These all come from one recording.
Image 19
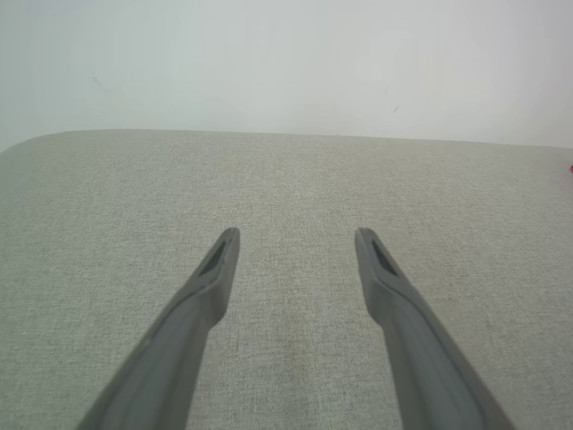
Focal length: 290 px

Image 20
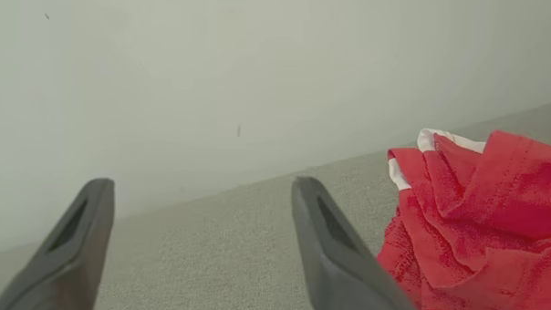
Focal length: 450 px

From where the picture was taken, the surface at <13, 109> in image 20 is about 60.1 cm away.
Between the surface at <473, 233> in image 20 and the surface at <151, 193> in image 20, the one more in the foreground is the surface at <473, 233> in image 20.
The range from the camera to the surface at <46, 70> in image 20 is 57.2 cm.
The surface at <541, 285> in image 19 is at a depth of 22.1 cm.
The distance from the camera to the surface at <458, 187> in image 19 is 31.6 cm.
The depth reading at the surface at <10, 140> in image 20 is 62.6 cm.
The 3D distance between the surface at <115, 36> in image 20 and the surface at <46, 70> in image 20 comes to 11.6 cm.
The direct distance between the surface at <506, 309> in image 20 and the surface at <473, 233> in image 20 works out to 5.5 cm.
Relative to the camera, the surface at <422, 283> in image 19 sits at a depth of 21.3 cm.
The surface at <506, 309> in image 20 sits 19.6 cm from the camera.
